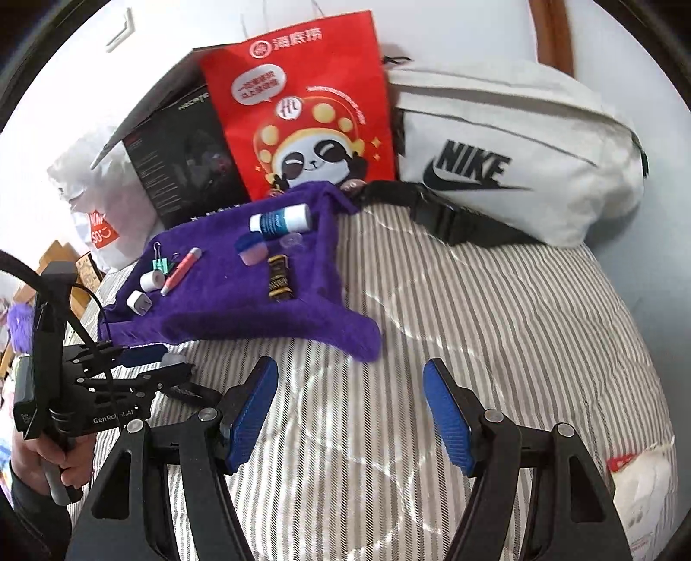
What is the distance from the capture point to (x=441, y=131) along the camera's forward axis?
256mm

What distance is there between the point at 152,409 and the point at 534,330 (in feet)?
1.223

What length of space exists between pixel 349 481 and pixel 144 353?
0.217 metres

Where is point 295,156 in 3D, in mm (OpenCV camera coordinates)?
(-76, -187, 323)

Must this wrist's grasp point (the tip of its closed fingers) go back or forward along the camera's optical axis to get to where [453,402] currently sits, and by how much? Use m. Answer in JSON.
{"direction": "back", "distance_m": 0.048}

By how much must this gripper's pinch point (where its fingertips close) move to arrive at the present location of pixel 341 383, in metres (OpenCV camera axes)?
(-0.008, 0.032, 0.065)

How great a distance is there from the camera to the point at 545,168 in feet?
0.627

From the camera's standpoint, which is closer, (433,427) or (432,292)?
(433,427)

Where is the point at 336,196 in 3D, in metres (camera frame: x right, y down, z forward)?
(-0.019, -0.124, 0.324)

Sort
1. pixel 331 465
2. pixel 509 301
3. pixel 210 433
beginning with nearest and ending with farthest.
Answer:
pixel 210 433 < pixel 331 465 < pixel 509 301

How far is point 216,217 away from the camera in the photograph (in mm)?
361

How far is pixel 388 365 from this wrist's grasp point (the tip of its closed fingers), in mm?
76

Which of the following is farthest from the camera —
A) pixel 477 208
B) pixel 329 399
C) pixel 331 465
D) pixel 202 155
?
pixel 202 155

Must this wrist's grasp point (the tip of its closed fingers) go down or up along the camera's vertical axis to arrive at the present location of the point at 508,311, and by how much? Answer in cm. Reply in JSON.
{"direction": "up", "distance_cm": 2.0}

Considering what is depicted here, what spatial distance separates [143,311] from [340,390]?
0.985 ft

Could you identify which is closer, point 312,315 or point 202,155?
point 312,315

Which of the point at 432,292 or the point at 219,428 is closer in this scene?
the point at 219,428

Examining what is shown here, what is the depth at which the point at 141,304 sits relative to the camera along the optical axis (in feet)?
0.924

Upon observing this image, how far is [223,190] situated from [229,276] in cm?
17.8

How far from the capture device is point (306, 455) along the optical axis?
16.0 centimetres

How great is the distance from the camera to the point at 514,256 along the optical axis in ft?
0.814

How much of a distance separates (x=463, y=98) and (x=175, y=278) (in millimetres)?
423

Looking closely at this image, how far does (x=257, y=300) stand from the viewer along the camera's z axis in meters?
0.263

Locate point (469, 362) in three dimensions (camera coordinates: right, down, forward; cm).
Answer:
(9.1, 5.3, 18.5)

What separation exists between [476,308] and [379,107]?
267mm

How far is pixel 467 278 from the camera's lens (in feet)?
0.791

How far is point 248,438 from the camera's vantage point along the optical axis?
0.072m
